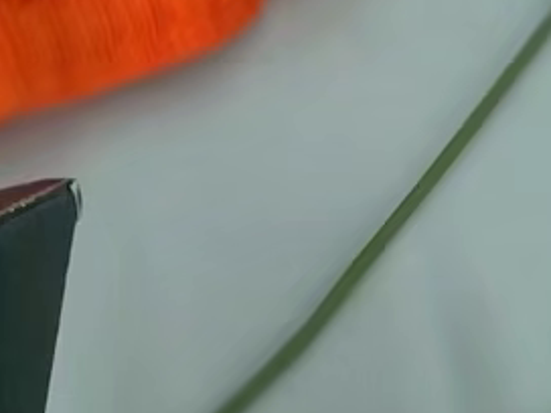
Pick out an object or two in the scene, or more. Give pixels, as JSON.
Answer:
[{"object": "hanger", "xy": [483, 104]}]

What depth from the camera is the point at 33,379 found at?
85 mm

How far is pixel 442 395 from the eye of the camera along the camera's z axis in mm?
193

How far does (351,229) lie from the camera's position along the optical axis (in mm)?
200

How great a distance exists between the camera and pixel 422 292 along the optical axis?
0.656 ft

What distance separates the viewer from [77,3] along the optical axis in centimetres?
16.6

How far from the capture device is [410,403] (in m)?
0.190

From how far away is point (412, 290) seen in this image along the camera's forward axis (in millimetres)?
199
